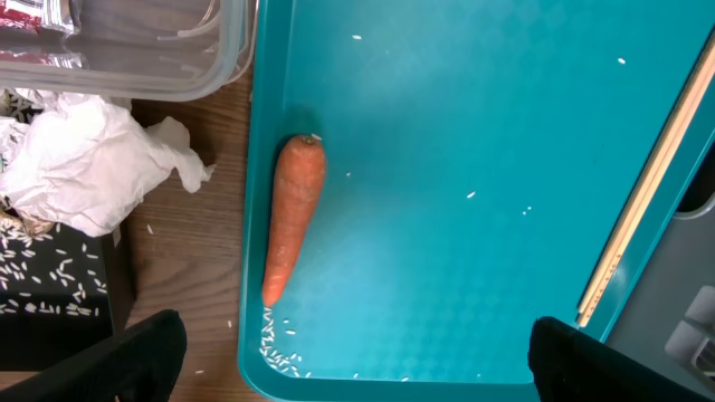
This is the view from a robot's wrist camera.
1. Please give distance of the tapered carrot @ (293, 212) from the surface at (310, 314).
~10.1 cm
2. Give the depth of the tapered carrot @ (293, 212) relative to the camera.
~22.1 cm
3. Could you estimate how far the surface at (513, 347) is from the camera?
~31.9 cm
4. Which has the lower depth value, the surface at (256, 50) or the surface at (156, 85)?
the surface at (156, 85)
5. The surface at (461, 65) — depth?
~22.0 cm
